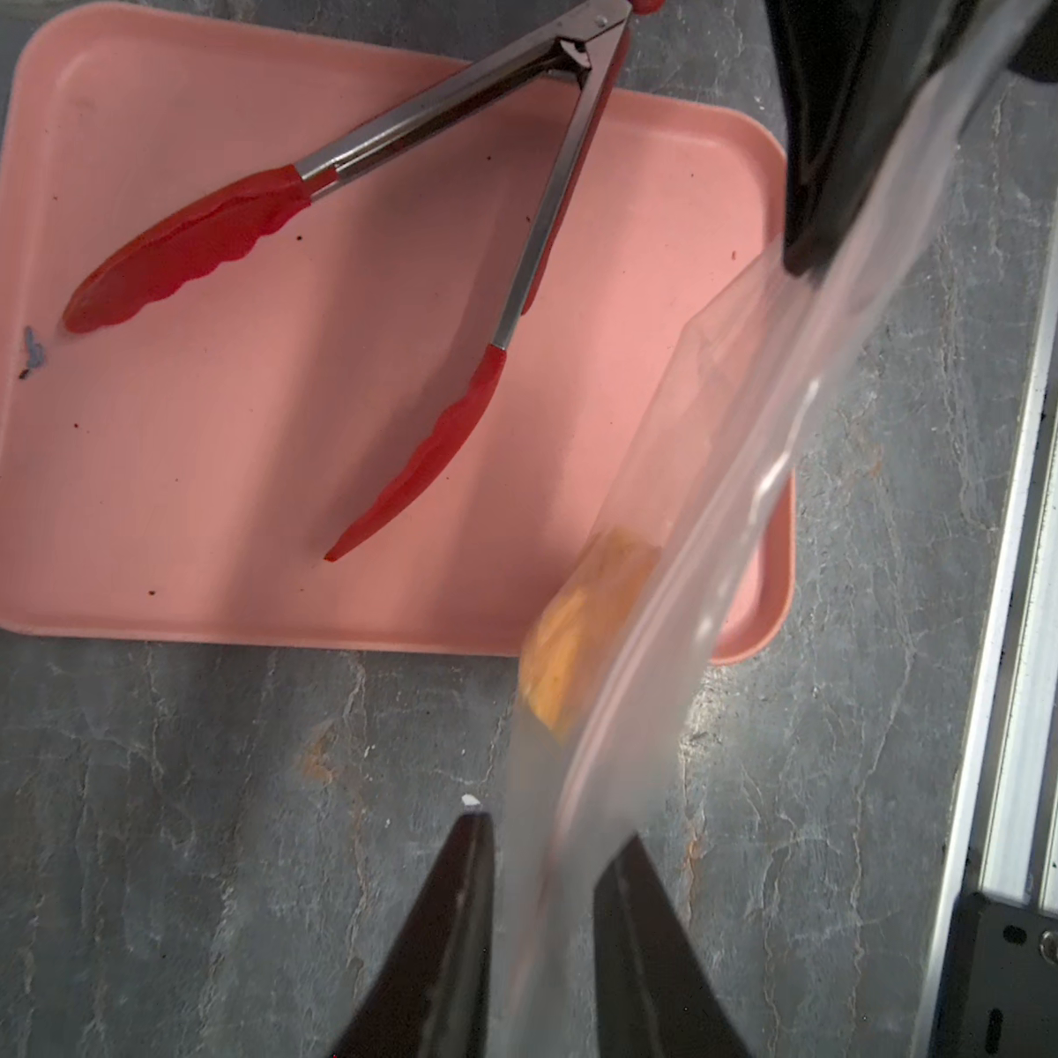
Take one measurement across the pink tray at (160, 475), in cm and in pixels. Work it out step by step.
True span ≈ 22.3 cm
Edges: (313, 645), (411, 54)
Apparent span = √((411 - 313)² + (645 - 54)²) = 599 px
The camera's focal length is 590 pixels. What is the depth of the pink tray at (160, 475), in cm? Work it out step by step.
Depth = focal length · true span / apparent span = 590 · 22.3 / 599 = 22.0 cm
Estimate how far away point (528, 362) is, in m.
0.242
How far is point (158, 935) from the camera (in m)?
0.205
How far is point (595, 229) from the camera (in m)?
0.252
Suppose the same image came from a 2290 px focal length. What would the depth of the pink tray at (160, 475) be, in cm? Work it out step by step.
Depth = focal length · true span / apparent span = 2290 · 22.3 / 599 = 85.3 cm
